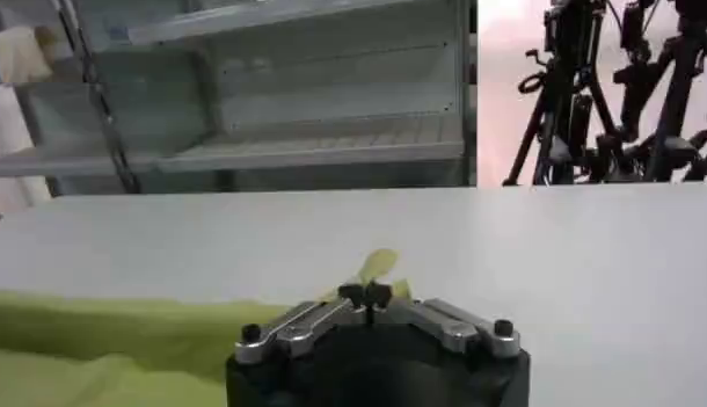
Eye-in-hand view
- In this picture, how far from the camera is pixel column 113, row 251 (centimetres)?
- Pixel column 113, row 251 sits about 47 centimetres away.
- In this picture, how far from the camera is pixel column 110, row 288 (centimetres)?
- Pixel column 110, row 288 sits about 39 centimetres away.
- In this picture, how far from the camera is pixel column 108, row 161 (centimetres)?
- Pixel column 108, row 161 sits about 125 centimetres away.
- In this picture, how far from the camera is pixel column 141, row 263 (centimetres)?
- Pixel column 141, row 263 sits about 43 centimetres away.
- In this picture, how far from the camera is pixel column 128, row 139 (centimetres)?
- Pixel column 128, row 139 sits about 109 centimetres away.
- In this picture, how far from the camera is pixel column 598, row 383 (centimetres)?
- Pixel column 598, row 383 sits about 22 centimetres away.
